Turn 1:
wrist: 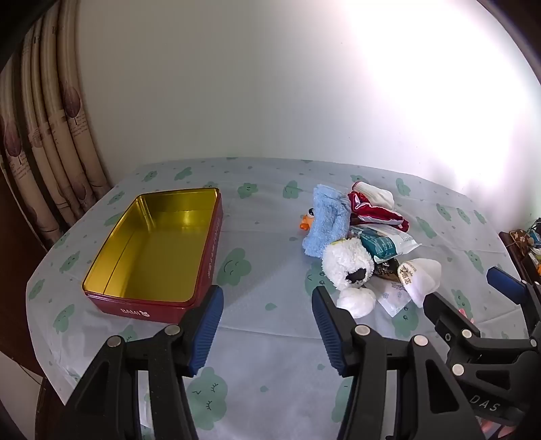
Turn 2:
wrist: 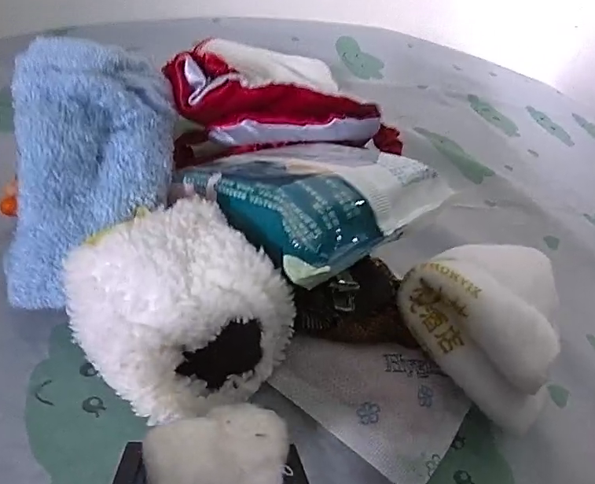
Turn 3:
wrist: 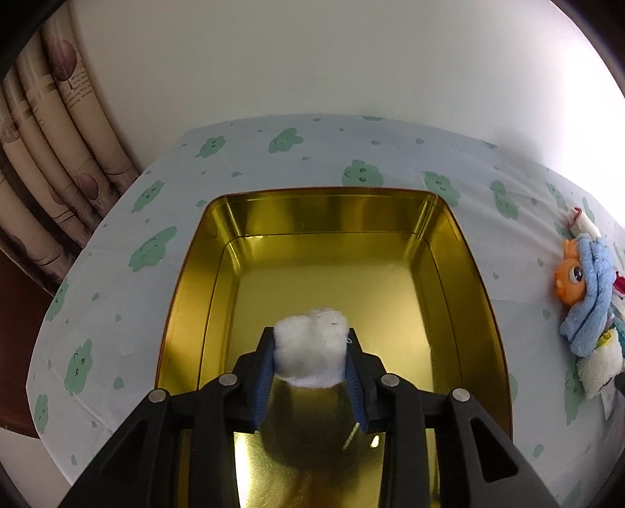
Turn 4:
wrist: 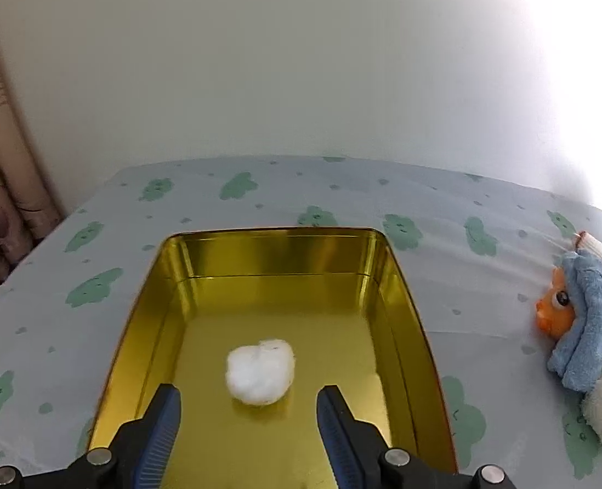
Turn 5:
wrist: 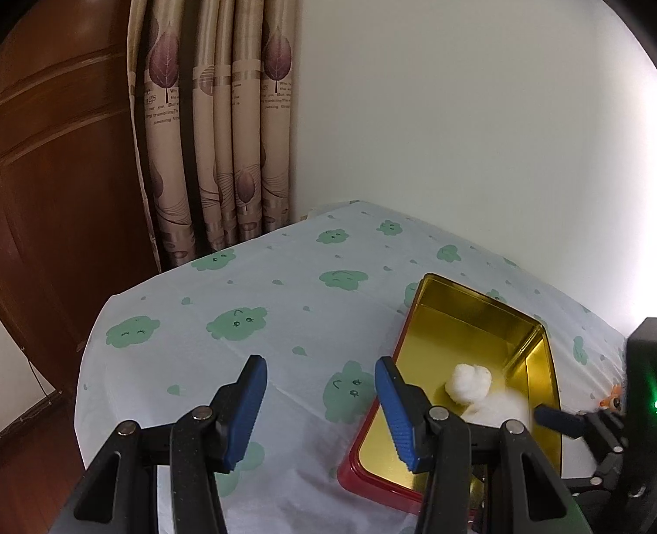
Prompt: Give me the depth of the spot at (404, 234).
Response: 19.6 inches.

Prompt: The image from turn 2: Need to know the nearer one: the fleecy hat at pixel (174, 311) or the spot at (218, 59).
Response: The fleecy hat at pixel (174, 311).

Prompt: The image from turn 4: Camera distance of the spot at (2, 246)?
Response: 20.0 inches.

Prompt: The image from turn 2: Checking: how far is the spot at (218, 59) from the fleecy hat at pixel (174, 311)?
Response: 5.4 inches.

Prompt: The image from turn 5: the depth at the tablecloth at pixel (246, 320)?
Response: 10.6 inches.

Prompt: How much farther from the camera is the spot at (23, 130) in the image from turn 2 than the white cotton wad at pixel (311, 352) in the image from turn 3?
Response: 1.2 inches.

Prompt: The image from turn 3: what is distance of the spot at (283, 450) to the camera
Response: 4.6 inches.

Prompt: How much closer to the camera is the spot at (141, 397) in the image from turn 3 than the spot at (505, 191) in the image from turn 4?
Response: 11.7 inches.

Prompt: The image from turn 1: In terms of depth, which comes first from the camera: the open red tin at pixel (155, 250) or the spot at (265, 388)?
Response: The spot at (265, 388).

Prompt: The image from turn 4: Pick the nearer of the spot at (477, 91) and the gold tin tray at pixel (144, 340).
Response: The gold tin tray at pixel (144, 340).

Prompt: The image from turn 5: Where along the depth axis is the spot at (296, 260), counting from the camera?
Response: 15.0 inches.

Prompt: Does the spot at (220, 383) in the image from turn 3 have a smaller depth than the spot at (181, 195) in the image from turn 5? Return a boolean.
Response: True

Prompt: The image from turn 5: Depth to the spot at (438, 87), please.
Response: 16.4 inches.

